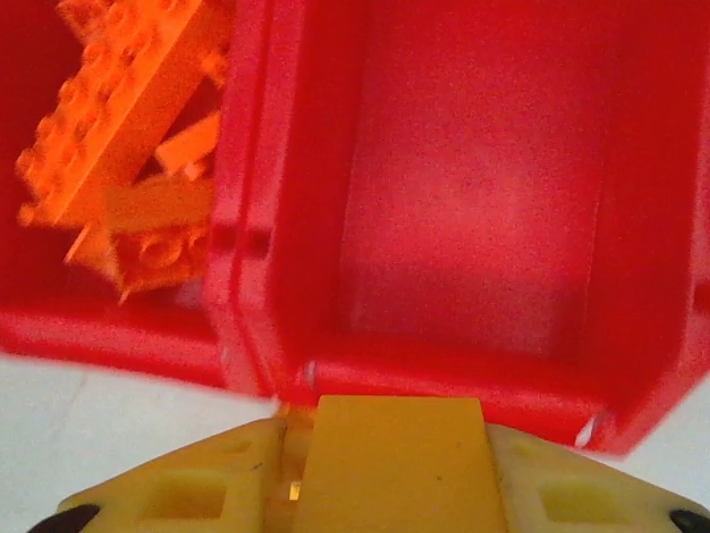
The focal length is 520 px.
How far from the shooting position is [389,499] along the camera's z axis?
6.3cm

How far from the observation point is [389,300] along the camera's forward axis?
0.208 metres

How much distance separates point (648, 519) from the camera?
0.061 meters

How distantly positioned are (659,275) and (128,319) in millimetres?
173

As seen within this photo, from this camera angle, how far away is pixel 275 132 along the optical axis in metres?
0.137

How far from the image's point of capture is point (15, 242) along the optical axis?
0.204m

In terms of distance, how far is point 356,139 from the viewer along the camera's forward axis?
21.0 centimetres

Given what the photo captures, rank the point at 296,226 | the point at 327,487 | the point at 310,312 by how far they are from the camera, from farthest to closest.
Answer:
the point at 310,312 → the point at 296,226 → the point at 327,487

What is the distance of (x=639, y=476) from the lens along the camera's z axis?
0.193 metres

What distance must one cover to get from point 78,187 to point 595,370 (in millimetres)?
192

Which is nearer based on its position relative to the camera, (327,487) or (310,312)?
(327,487)

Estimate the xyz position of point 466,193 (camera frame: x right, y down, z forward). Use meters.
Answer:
(0.044, -0.029, 0.202)

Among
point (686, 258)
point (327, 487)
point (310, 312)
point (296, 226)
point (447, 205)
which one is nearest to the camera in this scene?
point (327, 487)

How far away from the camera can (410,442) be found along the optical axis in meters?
0.072

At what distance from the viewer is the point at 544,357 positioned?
7.70 inches

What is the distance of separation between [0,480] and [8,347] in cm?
8.7

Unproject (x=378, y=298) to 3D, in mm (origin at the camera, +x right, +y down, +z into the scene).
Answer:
(10, 13, 209)

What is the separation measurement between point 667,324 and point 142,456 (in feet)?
0.694

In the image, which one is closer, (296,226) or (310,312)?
(296,226)

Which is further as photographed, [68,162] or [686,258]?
[68,162]

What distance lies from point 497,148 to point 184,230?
0.121m

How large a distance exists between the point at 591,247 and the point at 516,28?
3.55 inches

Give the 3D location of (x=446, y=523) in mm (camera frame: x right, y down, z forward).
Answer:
(10, 29, 59)
